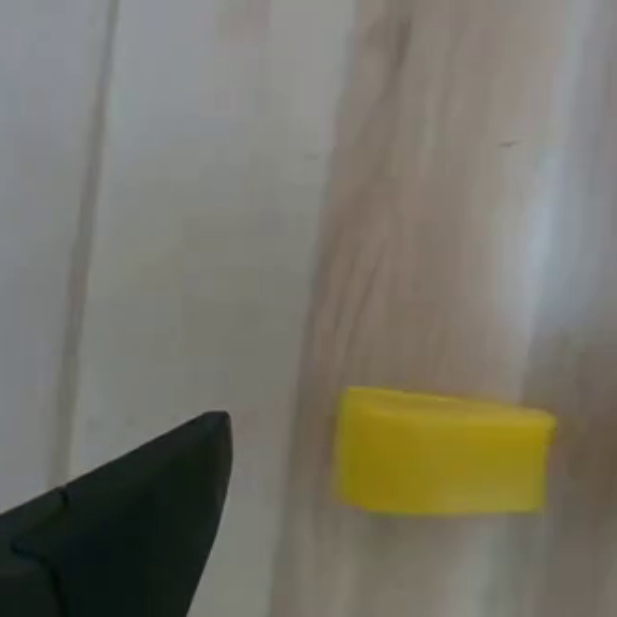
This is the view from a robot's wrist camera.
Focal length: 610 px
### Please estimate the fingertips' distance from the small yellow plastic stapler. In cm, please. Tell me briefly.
The gap is 0.7 cm.

